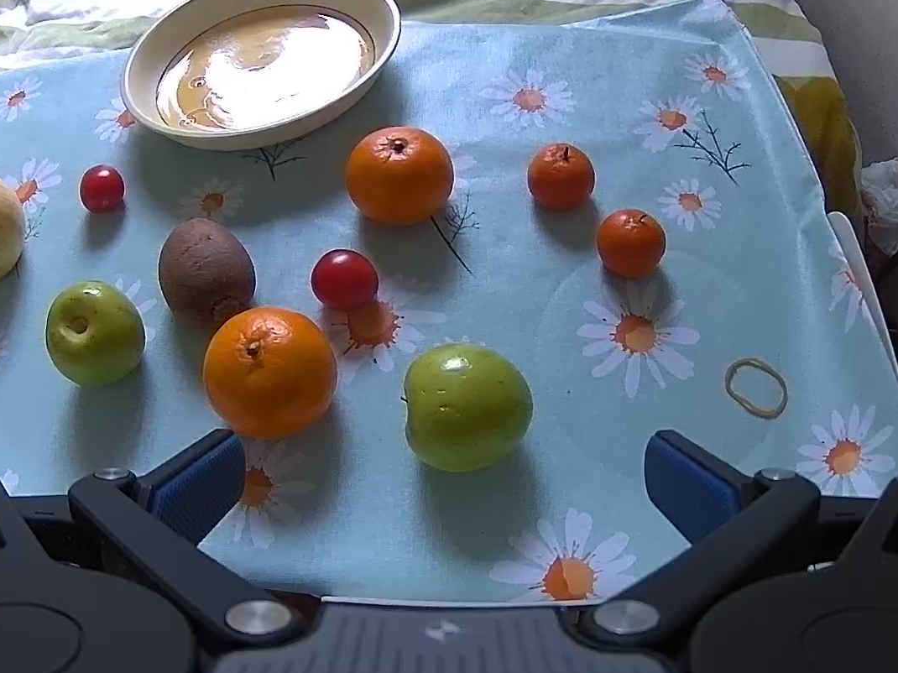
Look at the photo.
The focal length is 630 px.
Q1. Horizontally in the photo, is the path from the blue daisy cloth @ (667, 95) to the larger green apple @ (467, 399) to the right or to the left?
1. right 2. left
A1. 2

Q2. Give the horizontal direction the orange @ (271, 372) has to move in to be centred in the image.
1. left 2. right
A2. 2

Q3. In the image, to move the blue daisy cloth @ (667, 95) to the larger green apple, is the direction down or up?
1. up 2. down
A3. 2

Q4. For the blue daisy cloth @ (667, 95) to reach the orange @ (271, 372), which vertical direction in the image does it need to move?
1. up 2. down
A4. 2

Q5. Which way does the orange @ (271, 372) need to move relative to the camera to reach the blue daisy cloth @ (667, 95), farther or closer?
1. closer 2. farther
A5. 2

